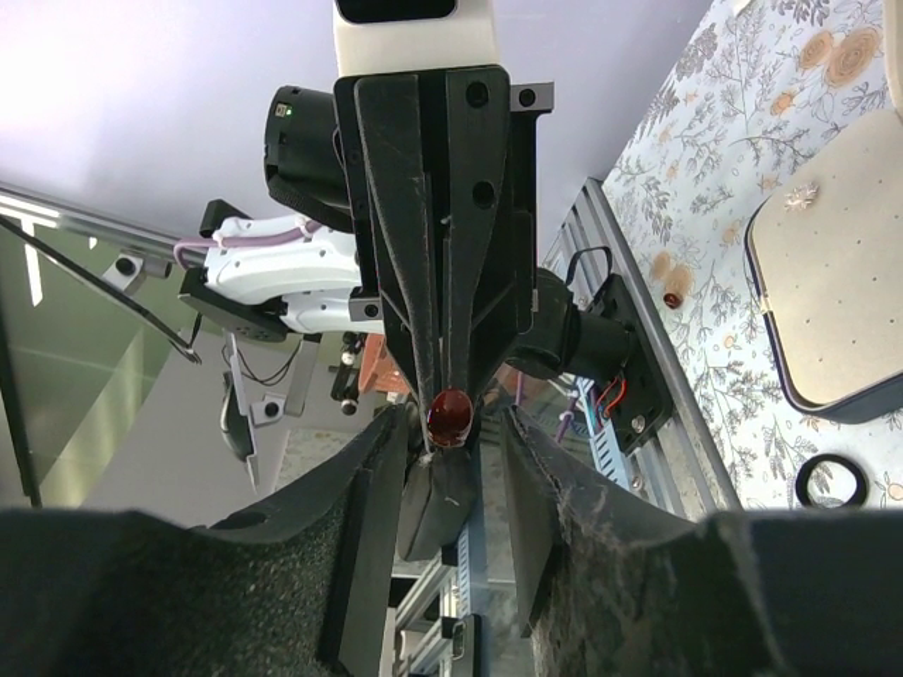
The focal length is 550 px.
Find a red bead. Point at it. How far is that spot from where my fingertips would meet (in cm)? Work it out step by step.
Where the fingertips would meet: at (453, 413), depth ~ 14.9 cm
Red bead: at (449, 419), depth ~ 14.8 cm
Forward = object depth - fingertip depth = 14.8 - 14.9 = -0.1 cm
Right of the fingertips ~ -0.1 cm
Down from the fingertips ~ 0.1 cm
Straight-line distance = sqrt(forward**2 + right**2 + down**2) = sqrt((-0.1)**2 + (-0.1)**2 + 0.1**2) = 0.2 cm
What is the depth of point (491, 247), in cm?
20.6
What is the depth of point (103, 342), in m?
3.018
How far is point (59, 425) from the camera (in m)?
3.506
